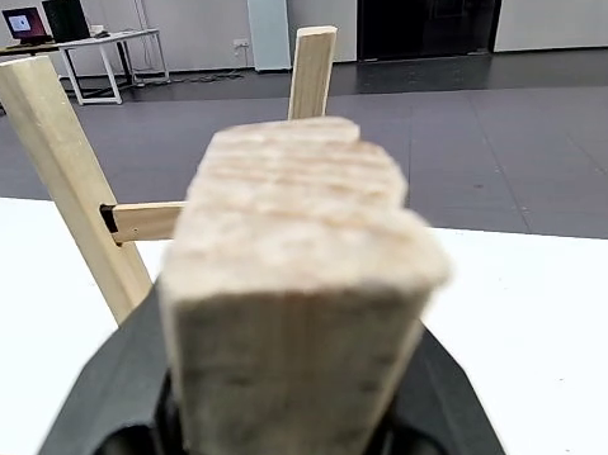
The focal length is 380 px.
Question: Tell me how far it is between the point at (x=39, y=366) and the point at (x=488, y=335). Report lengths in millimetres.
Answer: 338

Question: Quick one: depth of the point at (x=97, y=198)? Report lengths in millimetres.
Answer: 180

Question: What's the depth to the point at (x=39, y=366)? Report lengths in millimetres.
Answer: 283

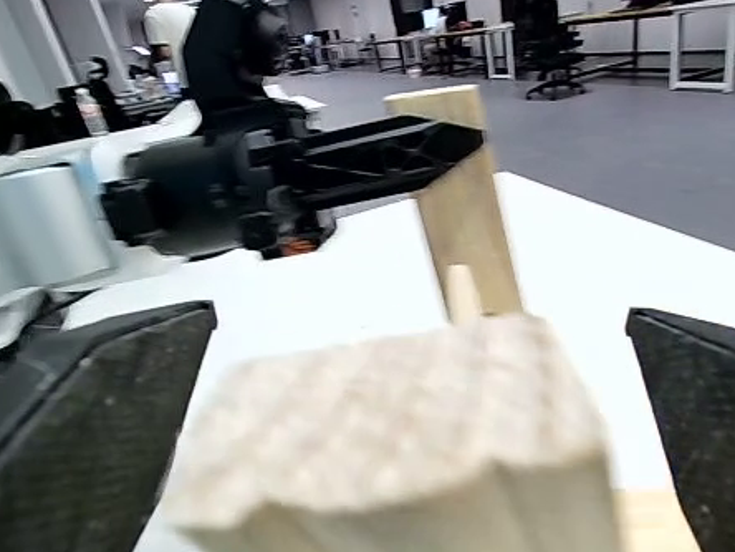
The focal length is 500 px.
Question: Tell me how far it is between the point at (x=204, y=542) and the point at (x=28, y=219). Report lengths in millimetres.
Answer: 185

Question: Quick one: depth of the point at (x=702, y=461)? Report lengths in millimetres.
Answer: 68

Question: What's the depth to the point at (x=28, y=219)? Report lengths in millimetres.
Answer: 217

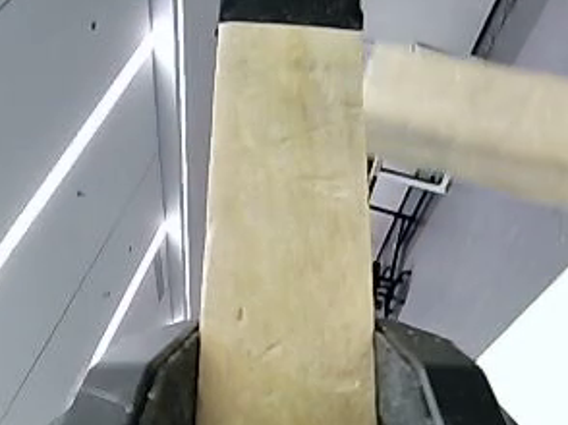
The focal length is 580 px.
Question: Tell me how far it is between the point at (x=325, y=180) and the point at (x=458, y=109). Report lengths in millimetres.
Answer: 82

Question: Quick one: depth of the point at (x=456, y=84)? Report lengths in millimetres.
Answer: 178

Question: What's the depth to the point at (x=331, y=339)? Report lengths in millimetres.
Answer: 91

